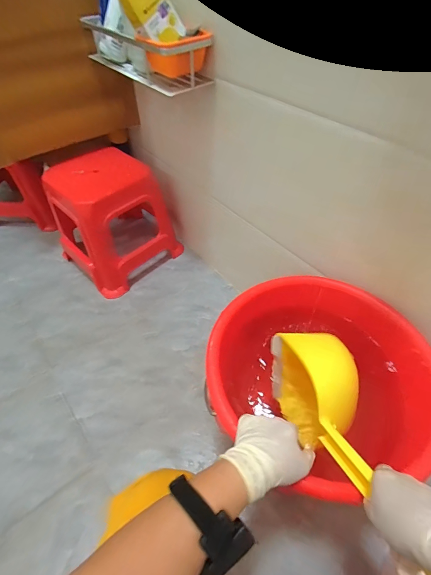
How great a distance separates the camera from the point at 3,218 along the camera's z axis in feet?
4.116

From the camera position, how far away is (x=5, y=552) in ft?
1.947

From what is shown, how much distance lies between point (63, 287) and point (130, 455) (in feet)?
2.014

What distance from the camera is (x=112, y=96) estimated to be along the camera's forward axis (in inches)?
37.72

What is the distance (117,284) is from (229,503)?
2.749ft

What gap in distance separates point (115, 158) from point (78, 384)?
2.273 feet

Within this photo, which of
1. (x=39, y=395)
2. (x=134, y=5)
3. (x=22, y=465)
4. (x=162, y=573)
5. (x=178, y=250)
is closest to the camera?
(x=162, y=573)

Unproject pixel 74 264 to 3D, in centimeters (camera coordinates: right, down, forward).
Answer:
(-53.1, -8.5, 112.4)

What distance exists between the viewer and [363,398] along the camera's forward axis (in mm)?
546

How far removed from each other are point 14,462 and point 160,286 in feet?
2.021

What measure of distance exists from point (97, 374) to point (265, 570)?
1.903 ft

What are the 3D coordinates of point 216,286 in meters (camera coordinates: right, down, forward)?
(0.005, -0.002, 1.053)

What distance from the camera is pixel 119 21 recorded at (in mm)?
687

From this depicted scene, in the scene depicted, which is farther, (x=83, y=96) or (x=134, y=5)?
(x=83, y=96)

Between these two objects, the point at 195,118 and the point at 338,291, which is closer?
the point at 338,291

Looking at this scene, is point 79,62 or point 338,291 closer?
point 338,291

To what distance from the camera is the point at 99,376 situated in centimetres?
82.6

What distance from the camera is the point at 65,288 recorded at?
1051mm

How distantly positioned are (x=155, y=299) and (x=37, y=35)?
2.523 feet

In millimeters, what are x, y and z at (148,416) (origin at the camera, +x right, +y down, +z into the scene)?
(-174, 337, 780)

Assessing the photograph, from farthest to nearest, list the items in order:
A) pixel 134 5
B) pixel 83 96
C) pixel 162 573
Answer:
pixel 83 96 > pixel 134 5 > pixel 162 573

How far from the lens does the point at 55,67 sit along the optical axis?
0.813m

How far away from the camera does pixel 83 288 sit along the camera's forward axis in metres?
1.039
